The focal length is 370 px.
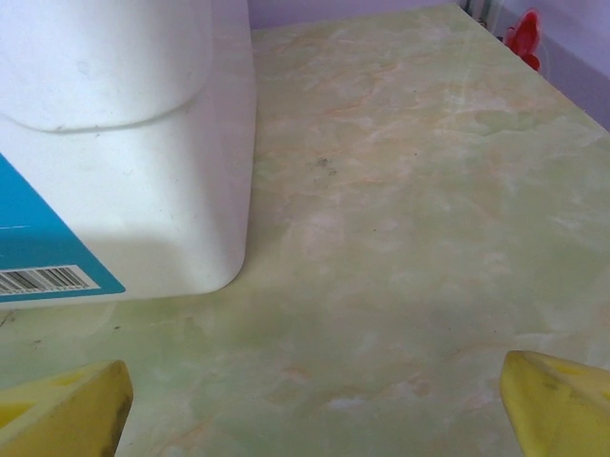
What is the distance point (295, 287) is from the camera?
0.590 feet

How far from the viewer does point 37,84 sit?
0.268 feet

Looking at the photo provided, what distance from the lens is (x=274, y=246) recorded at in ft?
0.645

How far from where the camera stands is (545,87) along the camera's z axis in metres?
0.283

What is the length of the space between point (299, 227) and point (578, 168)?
0.174 meters

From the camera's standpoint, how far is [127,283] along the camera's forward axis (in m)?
0.158

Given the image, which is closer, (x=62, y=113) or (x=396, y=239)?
(x=62, y=113)

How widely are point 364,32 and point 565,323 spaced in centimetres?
31.2

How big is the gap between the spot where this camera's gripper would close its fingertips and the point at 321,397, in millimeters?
62

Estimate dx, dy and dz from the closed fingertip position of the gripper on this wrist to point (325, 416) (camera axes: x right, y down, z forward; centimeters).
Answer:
(0.5, 3.6, 4.9)

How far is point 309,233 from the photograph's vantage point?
0.201m

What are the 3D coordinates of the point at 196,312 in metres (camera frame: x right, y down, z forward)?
(-0.052, 0.039, 0.174)

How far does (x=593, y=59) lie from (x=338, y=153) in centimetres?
25.7

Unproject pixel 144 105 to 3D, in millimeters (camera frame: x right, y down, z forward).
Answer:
(-40, -30, 89)

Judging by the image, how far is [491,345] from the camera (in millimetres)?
157

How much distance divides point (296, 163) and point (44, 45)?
0.171 metres

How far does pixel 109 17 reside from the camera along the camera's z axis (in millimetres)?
72

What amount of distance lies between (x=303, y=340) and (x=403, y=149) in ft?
0.471

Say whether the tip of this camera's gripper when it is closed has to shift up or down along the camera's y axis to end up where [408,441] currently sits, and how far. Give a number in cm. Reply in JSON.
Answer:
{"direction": "down", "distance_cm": 4.2}

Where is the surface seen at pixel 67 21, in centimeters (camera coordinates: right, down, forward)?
(-4.6, -4.0, 7.0)

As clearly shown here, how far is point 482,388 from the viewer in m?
0.145

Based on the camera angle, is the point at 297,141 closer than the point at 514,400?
No

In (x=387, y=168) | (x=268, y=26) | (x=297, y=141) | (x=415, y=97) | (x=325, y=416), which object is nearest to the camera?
(x=325, y=416)

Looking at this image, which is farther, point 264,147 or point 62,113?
point 264,147

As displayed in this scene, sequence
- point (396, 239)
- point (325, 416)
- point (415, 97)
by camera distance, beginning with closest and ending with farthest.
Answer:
point (325, 416)
point (396, 239)
point (415, 97)

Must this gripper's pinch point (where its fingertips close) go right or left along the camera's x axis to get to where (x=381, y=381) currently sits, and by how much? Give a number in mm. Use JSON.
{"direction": "right", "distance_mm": 28}

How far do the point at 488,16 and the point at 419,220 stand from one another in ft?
1.145
